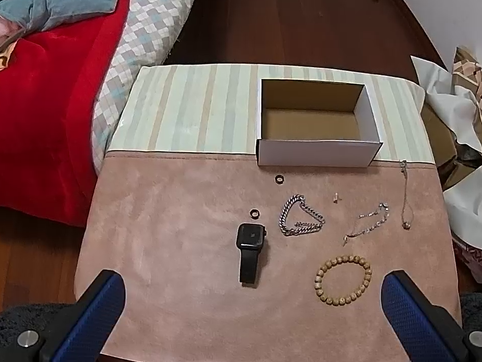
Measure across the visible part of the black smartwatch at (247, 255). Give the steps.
Real span ~ 7.7 cm
Opposite edges: (243, 283), (253, 223)
Span in the image = sqrt((253 - 243)**2 + (283 - 223)**2) = 61 px
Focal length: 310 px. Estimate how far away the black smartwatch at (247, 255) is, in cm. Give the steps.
Depth = focal length * real span / span in the image = 310 * 7.7 / 61 = 39.1 cm
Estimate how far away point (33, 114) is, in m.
0.473
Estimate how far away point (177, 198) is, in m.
0.456
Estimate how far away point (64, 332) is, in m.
0.068
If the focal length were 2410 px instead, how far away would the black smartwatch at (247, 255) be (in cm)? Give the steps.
Depth = focal length * real span / span in the image = 2410 * 7.7 / 61 = 304.2 cm
